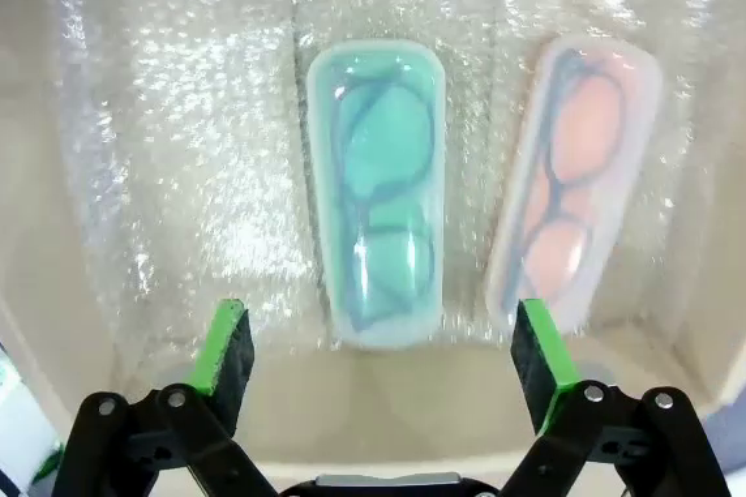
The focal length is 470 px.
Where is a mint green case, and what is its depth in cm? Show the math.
Position in the image: (377, 193)
Edge pixels: (314, 195), (442, 195)
Span in pixels = 442 - 314 = 128 px
Actual span: about 6.3 cm
Depth = focal length * actual span / span in pixels = 470 * 6.3 / 128 = 23.1 cm
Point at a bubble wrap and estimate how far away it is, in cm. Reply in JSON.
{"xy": [168, 132], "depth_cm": 21.8}
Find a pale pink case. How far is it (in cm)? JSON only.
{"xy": [575, 185], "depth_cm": 22.3}
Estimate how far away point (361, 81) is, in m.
0.20
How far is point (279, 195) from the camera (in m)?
0.24
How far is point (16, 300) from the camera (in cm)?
15.4
